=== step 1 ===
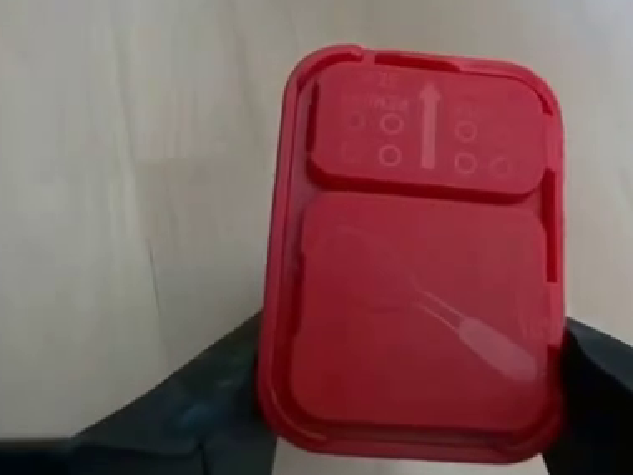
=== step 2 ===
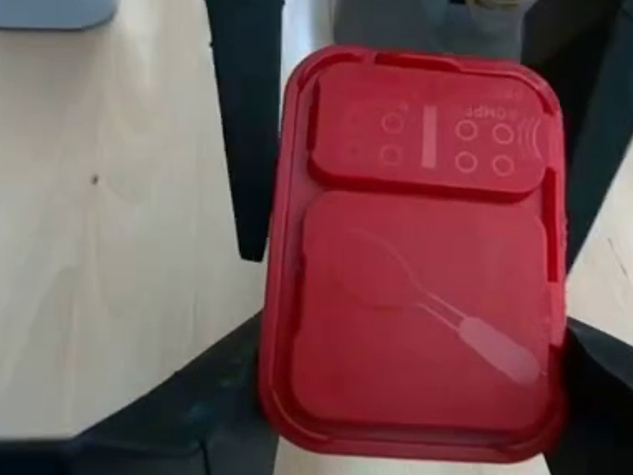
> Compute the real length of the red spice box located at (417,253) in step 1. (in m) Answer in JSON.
{"estimate_m": 0.063}
